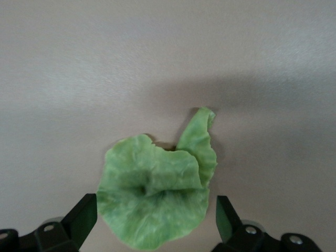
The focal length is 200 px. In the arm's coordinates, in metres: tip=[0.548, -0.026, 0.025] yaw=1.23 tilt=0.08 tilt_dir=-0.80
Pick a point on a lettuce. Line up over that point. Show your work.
Lettuce: pixel (158, 195)
Going straight down, the gripper lands at: (159, 192)
Offset right in the picture ≈ -0.001 m
Offset up in the picture ≈ -0.006 m
Picture right, in the arm's axes = (cos(yaw), sin(yaw)) = (cos(1.23), sin(1.23)) = (0.334, 0.942)
Picture up, in the arm's axes = (-sin(yaw), cos(yaw)) = (-0.942, 0.334)
Move = offset right * picture right + offset up * picture up = -0.001 * (0.334, 0.942) + (-0.006) * (-0.942, 0.334) = (0.005, -0.003) m
New position = tip + move = (0.548, -0.026) + (0.005, -0.003) = (0.553, -0.029) m
Distance to move = sqrt(0.005^2 + (-0.003)^2) = 0.006 m
Lined up before moving (within 0.02 m)? 0.006 < 0.02, so yes
